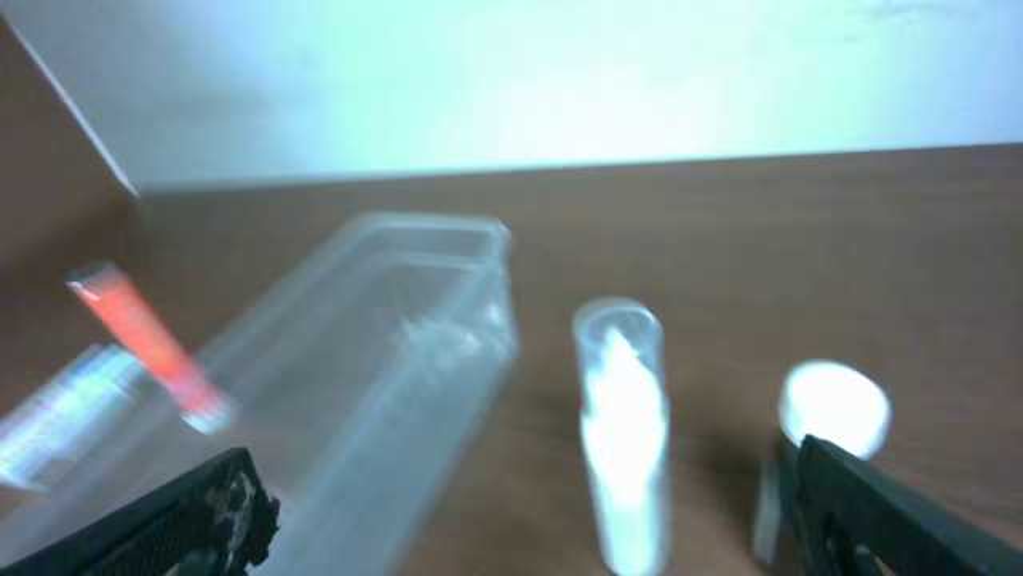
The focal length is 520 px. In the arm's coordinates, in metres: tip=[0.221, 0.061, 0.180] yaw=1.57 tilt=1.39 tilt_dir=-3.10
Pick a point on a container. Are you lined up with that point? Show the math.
Container: at (360, 362)
Going straight down, the gripper lands: below the picture
Offset right in the picture: about -0.161 m
Offset up in the picture: about 0.249 m
Picture right, in the arm's axes = (cos(yaw), sin(yaw)) = (cos(1.57), sin(1.57)) = (0.001, 1.000)
Picture up, in the arm's axes = (-sin(yaw), cos(yaw)) = (-1.000, 0.001)
Move = offset right * picture right + offset up * picture up = -0.161 * (0.001, 1.000) + 0.249 * (-1.000, 0.001) = (-0.249, -0.161) m
New position = tip + move = (0.221, 0.061) + (-0.249, -0.161) = (-0.028, -0.100) m
Length of the move = sqrt((-0.249)^2 + (-0.161)^2) = 0.297 m
Lined up (within 0.02 m)? 0.297 >= 0.02, so no
